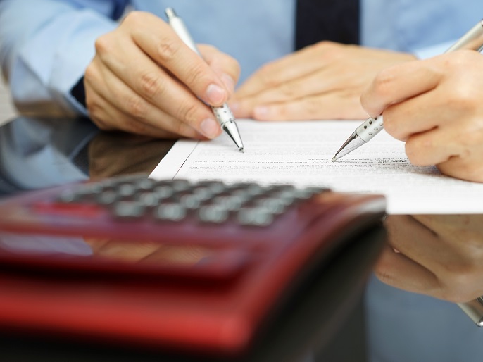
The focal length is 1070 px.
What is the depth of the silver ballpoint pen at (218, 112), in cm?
70.5
